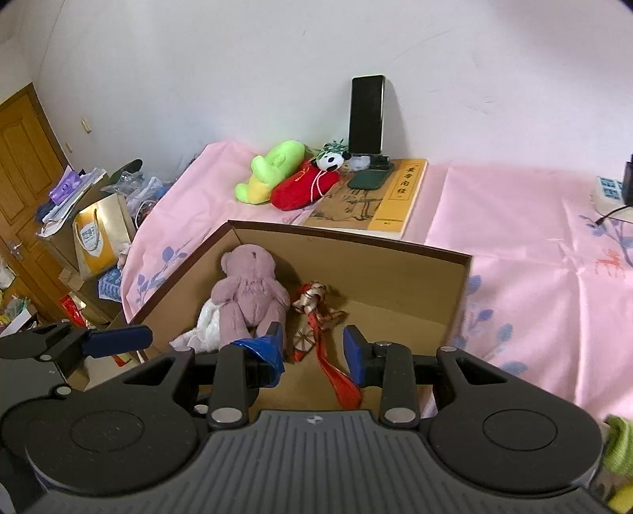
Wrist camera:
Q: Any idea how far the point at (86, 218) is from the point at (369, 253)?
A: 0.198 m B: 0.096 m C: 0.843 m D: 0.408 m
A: C
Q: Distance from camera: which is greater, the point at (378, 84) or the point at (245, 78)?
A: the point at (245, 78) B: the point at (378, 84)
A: A
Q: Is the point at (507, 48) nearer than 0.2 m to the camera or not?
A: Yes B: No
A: B
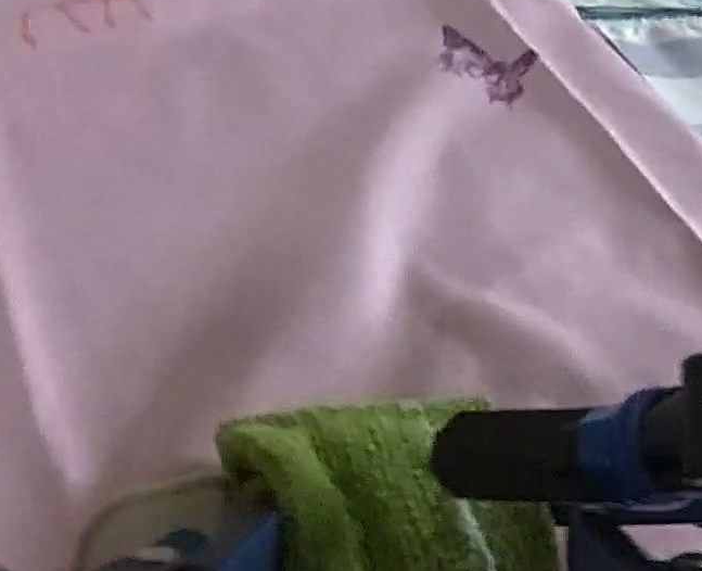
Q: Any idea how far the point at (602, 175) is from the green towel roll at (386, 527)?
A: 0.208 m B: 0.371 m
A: A
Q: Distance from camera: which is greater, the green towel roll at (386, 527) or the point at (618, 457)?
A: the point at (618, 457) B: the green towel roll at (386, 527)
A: B
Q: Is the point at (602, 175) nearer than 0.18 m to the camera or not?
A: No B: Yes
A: A
